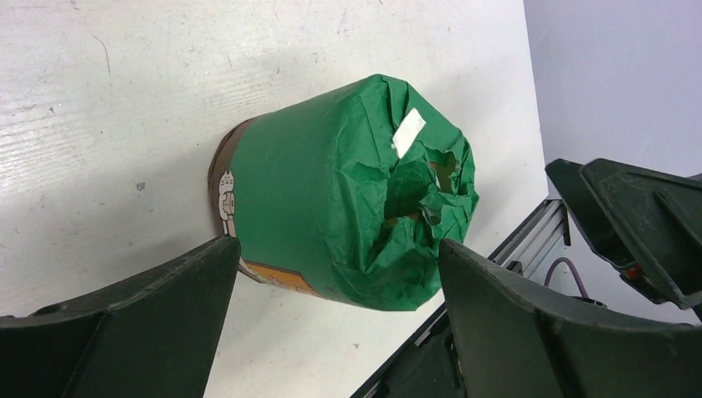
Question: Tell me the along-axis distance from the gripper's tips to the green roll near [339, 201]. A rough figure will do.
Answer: Approximately 1 centimetre.

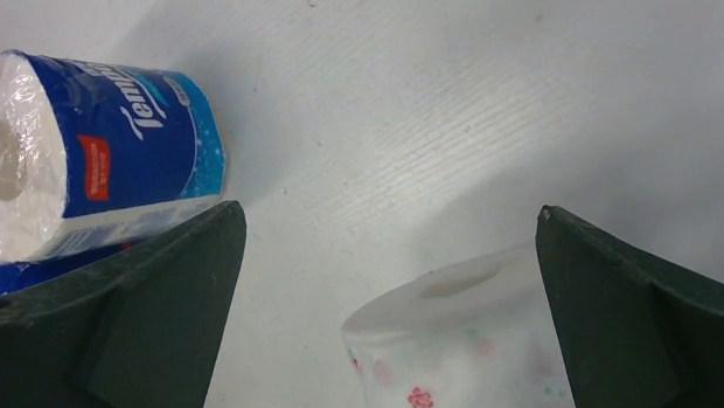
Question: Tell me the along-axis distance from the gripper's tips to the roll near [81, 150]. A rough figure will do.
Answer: Approximately 7 centimetres.

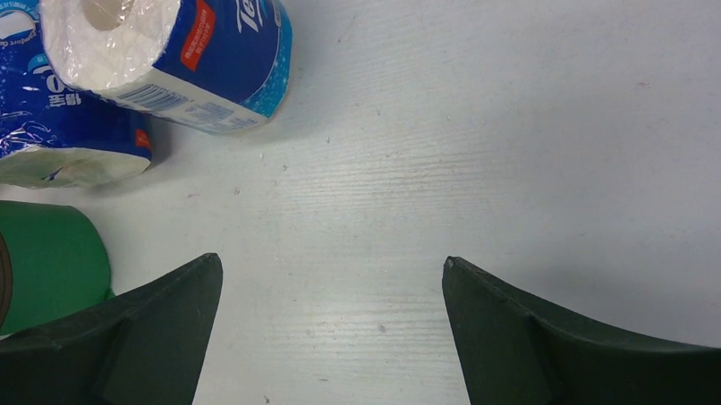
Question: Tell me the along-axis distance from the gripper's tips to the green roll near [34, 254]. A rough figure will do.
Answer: Approximately 8 centimetres.

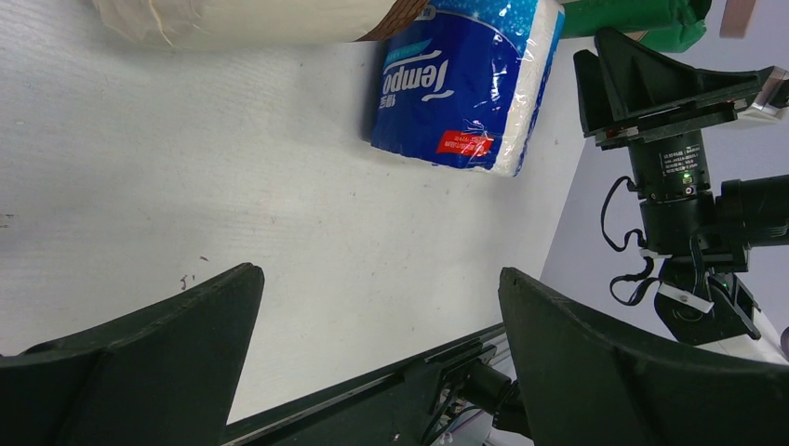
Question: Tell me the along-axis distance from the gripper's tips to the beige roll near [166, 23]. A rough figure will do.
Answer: Approximately 4 centimetres.

